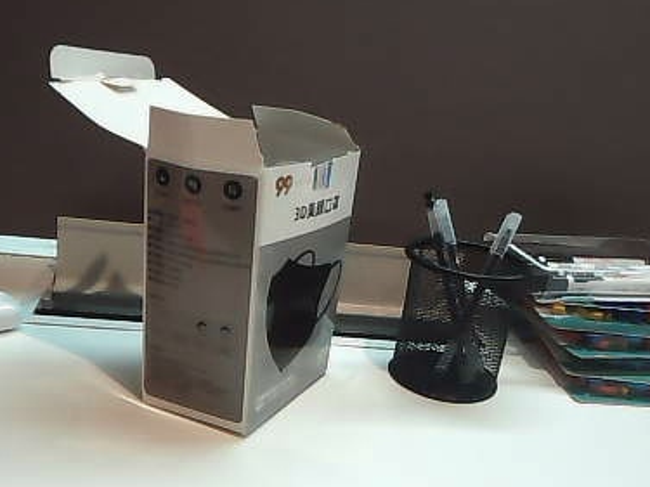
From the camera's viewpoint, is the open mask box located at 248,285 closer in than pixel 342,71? Yes
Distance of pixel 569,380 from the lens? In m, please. 0.623 m
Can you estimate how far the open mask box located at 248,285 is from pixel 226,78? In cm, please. 30.0 cm
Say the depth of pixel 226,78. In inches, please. 27.5 in
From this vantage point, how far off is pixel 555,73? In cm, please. 72.9 cm
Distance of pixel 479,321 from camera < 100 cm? Yes
